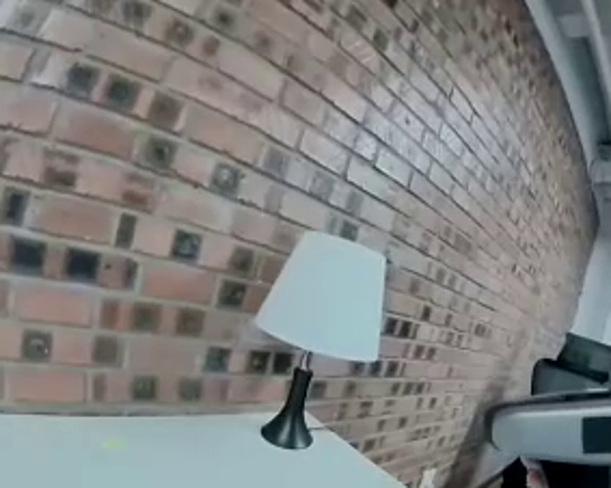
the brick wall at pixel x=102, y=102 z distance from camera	0.45 m.
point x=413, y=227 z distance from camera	0.82 m.
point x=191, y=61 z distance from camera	0.51 m.
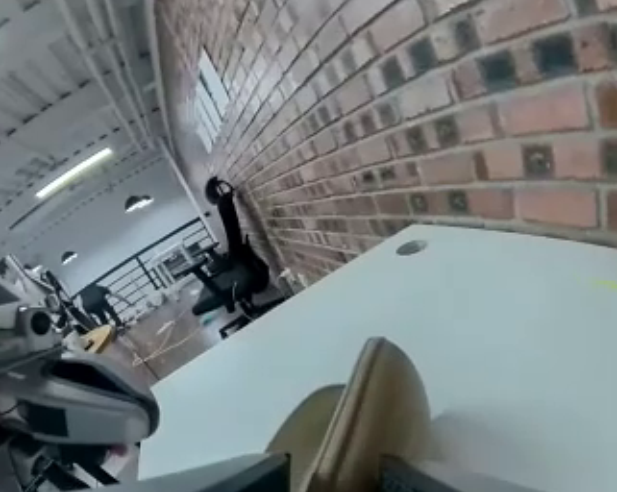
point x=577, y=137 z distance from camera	0.26 m.
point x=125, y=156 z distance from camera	4.11 m.
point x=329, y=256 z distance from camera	1.17 m.
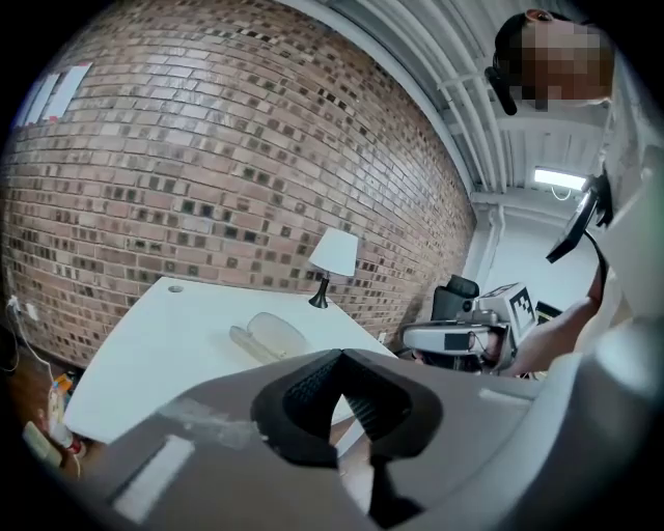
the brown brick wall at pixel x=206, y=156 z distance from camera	0.41 m.
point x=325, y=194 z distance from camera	0.72 m.
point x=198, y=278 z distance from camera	0.52 m.
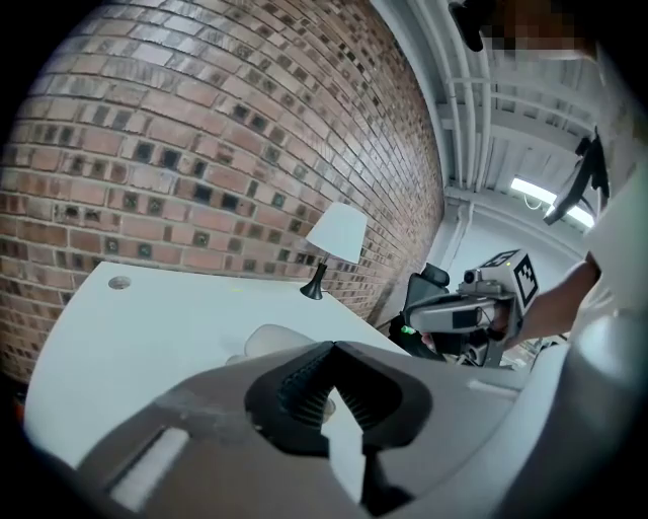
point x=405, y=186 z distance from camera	1.03 m.
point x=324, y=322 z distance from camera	0.45 m.
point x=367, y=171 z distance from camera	0.70 m.
